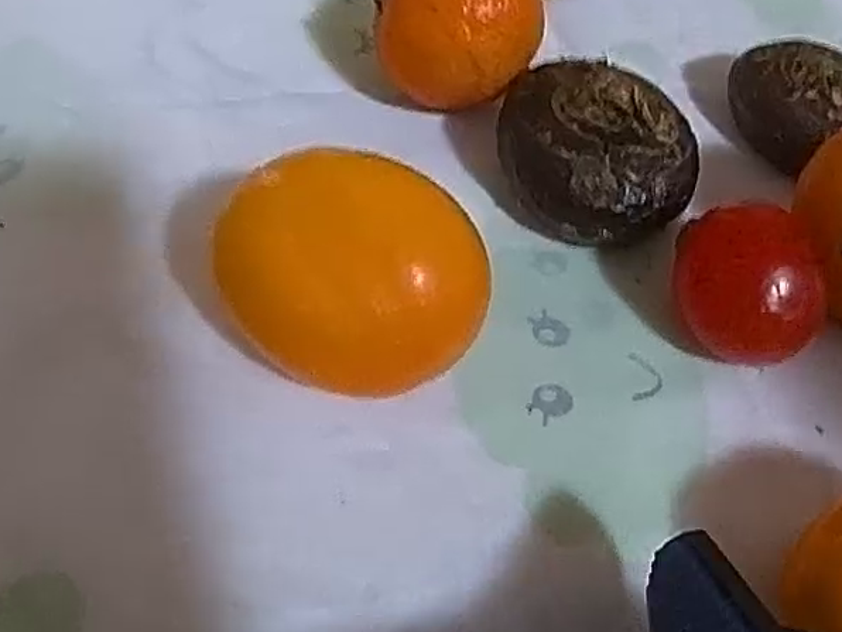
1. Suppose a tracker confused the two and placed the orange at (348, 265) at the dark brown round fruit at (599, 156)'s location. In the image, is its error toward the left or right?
Right
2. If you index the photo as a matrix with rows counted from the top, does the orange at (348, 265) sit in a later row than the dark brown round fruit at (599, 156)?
Yes
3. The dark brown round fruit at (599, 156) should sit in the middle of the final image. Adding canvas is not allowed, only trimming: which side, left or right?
Left
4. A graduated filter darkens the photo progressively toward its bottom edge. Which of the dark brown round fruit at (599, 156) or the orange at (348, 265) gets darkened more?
The orange
